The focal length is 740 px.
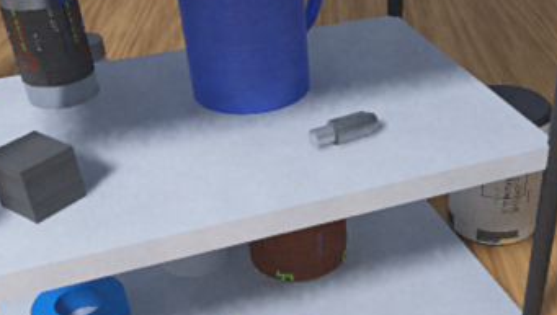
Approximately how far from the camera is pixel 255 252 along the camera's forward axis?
0.536 metres

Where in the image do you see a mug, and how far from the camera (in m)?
[249,31], 0.441 m

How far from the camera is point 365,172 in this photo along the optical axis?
1.308 feet

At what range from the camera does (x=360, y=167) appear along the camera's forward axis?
40.3 cm

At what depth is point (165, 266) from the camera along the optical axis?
0.556m

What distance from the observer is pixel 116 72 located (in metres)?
0.536

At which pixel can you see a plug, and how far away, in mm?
(345,129), 418 mm

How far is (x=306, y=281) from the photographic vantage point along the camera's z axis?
1.753 feet

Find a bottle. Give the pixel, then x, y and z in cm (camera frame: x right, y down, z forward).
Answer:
(49, 46), at (-13.6, -6.5, 47.2)

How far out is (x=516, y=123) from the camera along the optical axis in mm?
433
